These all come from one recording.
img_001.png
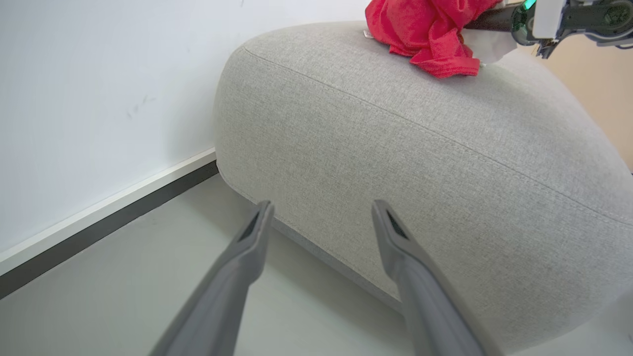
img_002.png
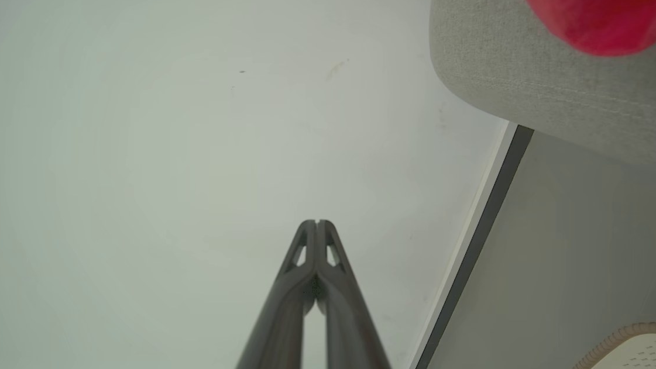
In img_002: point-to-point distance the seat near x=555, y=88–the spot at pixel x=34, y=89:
74 cm.
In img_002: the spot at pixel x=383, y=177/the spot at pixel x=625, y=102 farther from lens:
The spot at pixel x=383, y=177.
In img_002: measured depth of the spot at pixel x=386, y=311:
77 cm.
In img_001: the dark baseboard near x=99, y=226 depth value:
40 cm.
